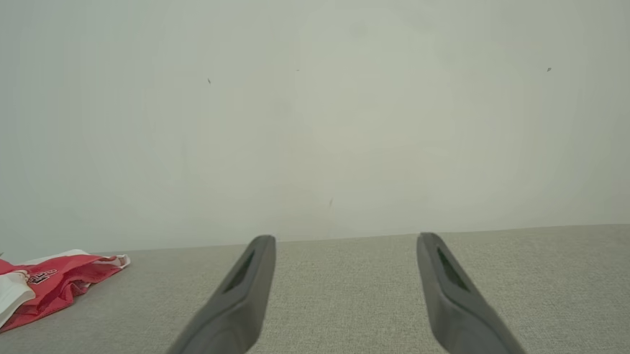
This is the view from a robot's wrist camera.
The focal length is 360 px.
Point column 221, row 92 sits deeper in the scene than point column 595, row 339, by 44.9 cm.
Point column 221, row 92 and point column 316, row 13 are 21.3 cm apart.
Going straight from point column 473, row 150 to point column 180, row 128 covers 53.9 cm.
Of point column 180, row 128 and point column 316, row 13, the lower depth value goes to point column 316, row 13.
